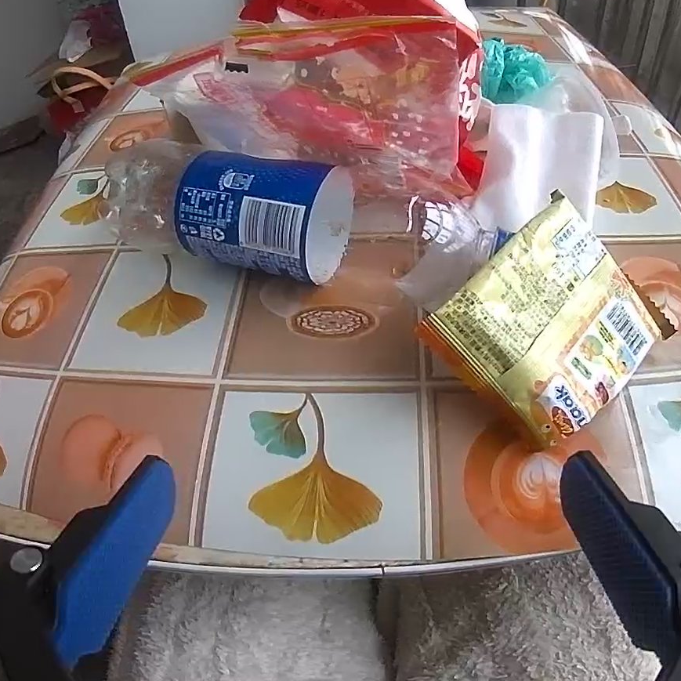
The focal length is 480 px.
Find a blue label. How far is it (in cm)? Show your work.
Location: (241, 213)
Edge pixels: (248, 269), (274, 159)
Size in pixels = √((274 − 248)² + (269 − 159)²) = 113 px
Actual size ≈ 5.9 cm
Depth = focal length × actual size ÷ size in pixels = 480 × 5.9 ÷ 113 = 25.1 cm
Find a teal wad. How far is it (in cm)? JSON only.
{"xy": [515, 67], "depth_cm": 29.4}
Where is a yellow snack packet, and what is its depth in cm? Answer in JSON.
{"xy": [547, 321], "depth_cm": 20.1}
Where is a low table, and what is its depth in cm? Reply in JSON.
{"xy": [320, 377], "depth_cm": 23.4}
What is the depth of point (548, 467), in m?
0.200
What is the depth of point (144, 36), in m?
0.909
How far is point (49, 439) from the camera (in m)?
0.211
